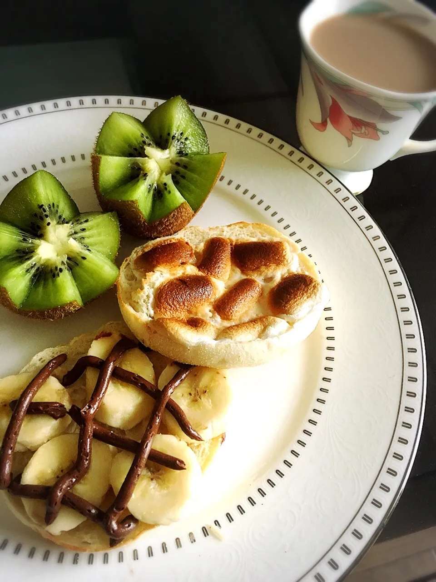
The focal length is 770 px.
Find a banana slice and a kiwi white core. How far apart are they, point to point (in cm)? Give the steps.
Banana slice: at (120, 392), depth ≈ 29.4 cm
Kiwi white core: at (56, 243), depth ≈ 32.0 cm
Offset in the image plane ≈ 6.5 cm
Depth offset = 32.0 - 29.4 = 2.6 cm
Distance = √(offset in the image plane² + depth offset²) = √(6.5² + 2.6²) = 7.0 cm
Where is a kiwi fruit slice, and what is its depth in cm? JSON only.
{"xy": [155, 168], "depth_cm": 33.8}
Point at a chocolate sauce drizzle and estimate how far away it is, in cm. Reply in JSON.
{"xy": [101, 432], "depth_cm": 28.3}
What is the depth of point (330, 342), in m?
0.33
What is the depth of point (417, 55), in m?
0.35
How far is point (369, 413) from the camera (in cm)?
31.3
